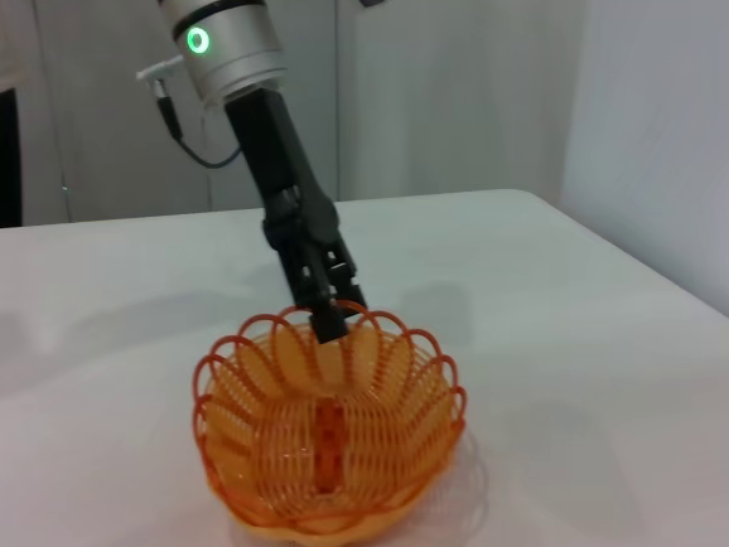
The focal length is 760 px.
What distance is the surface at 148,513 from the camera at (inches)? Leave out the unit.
15.5
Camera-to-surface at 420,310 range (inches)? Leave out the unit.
23.7
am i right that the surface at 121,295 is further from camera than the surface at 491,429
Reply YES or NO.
YES
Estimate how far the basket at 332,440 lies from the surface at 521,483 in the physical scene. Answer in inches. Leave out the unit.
4.2
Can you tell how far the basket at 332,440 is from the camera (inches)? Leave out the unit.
16.7
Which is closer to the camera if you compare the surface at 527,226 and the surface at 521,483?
surface at 521,483
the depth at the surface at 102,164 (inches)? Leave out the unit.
74.3
